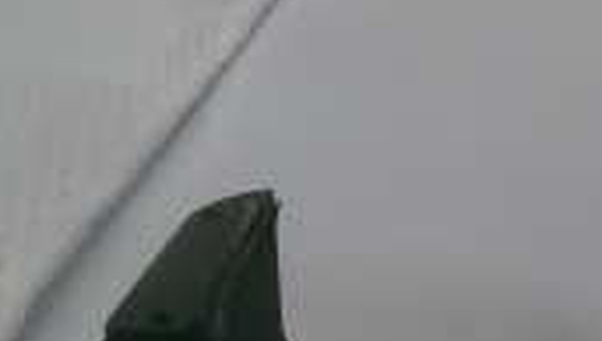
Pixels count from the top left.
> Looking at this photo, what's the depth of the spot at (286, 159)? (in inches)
9.0 in
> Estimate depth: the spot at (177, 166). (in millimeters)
232 mm
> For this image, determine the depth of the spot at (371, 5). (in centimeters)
28.9 cm
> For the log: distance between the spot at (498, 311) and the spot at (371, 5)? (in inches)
5.9 in
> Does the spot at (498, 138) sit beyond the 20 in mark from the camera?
nope
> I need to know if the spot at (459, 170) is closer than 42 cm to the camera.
yep
